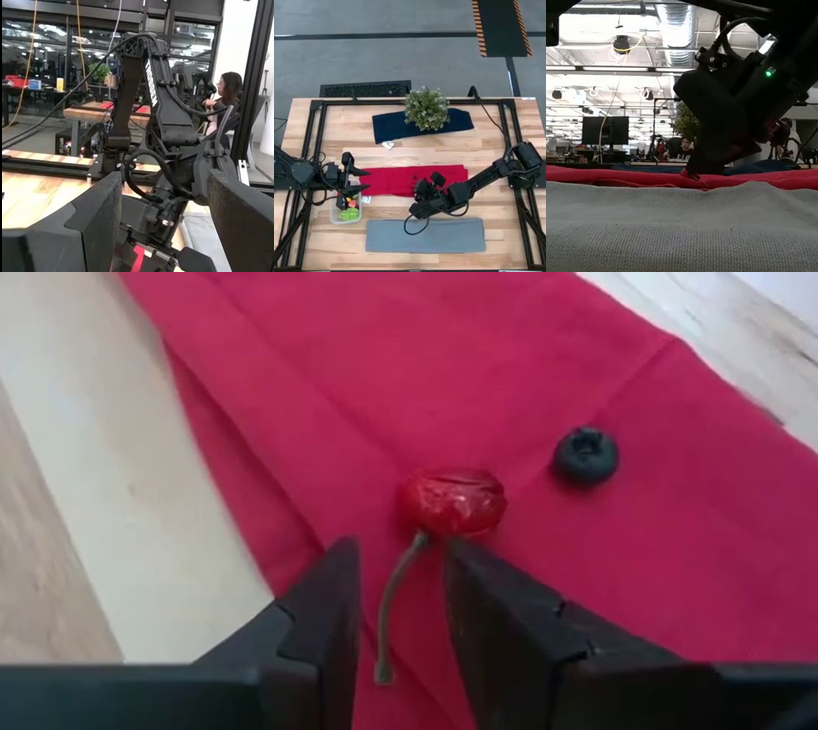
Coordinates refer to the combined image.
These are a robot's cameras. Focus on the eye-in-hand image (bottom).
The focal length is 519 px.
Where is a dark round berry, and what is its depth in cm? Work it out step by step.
Location: (585, 456)
Edge pixels: (553, 456), (617, 456)
Apparent size = 617 - 553 = 64 px
True size ≈ 1.5 cm
Distance from the camera = focal length × true size / apparent size = 519 × 1.5 / 64 = 12.2 cm
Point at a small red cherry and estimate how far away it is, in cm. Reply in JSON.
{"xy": [451, 501], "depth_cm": 11.5}
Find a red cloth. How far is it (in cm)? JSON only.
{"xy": [368, 320], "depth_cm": 15.6}
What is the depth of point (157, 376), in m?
0.158
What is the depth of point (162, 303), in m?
0.156
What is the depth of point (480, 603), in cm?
8.1
